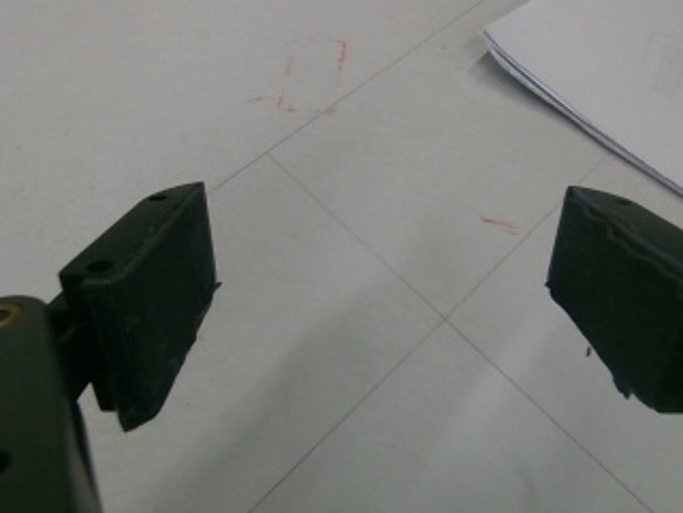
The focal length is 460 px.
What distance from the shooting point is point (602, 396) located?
0.138 metres

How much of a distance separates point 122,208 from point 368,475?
0.125 metres

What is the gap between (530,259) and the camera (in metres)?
0.158

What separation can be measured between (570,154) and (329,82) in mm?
102

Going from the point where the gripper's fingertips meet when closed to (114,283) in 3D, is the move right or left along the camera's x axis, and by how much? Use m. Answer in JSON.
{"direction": "left", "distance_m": 0.041}

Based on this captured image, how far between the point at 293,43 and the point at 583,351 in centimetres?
17.0

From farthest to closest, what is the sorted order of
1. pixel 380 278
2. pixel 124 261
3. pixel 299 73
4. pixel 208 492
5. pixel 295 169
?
pixel 299 73, pixel 295 169, pixel 380 278, pixel 208 492, pixel 124 261

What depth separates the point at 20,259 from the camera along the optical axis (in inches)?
6.38

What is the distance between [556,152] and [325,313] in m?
0.109

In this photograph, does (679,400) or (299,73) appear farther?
(299,73)

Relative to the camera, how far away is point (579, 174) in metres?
0.172

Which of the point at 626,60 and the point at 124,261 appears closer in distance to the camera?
the point at 124,261

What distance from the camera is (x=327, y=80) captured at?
196 millimetres

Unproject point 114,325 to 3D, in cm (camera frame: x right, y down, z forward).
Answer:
(-3.5, 1.1, 7.2)

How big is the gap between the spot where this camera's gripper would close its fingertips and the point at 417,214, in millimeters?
63

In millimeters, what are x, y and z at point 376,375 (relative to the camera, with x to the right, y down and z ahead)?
(11, 36, 142)

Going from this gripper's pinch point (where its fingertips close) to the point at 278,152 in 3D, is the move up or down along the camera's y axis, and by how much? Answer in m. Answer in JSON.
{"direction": "up", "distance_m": 0.036}

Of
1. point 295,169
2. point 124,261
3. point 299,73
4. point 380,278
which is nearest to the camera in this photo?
point 124,261

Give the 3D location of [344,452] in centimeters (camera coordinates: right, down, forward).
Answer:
(0.1, 5.6, 13.3)

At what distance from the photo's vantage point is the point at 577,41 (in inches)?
7.73

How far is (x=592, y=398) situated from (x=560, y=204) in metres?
0.069

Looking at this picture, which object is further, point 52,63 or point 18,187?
point 52,63

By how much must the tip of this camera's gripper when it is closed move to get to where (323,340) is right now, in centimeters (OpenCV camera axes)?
(-1.3, 3.1, 4.0)

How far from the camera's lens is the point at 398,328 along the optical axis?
14.9 cm

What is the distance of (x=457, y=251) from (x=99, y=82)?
16.6 centimetres

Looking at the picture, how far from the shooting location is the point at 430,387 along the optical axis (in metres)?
0.140

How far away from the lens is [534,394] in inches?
5.46
